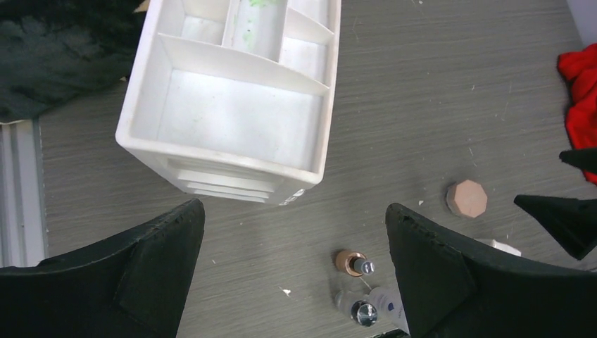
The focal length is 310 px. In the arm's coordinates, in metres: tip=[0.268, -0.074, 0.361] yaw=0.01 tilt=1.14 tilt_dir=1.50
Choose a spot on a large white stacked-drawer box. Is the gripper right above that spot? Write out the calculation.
Large white stacked-drawer box: pixel (224, 122)
Going straight down, the gripper lands at: (256, 237)
Gap right in the image: about -0.045 m
Gap up in the image: about 0.099 m
Image right, in the arm's axes = (cos(yaw), sin(yaw)) = (cos(0.01), sin(0.01)) = (1.000, 0.010)
Image up, in the arm's axes = (-sin(yaw), cos(yaw)) = (-0.010, 1.000)
Move = gap right * image right + gap up * image up = -0.045 * (1.000, 0.010) + 0.099 * (-0.010, 1.000) = (-0.046, 0.099) m
Target = tip + move = (0.268, -0.074) + (-0.046, 0.099) = (0.222, 0.025) m
Distance to move = sqrt((-0.046)^2 + 0.099^2) = 0.109 m
Lined up (within 0.02 m)? 0.109 >= 0.02, so no
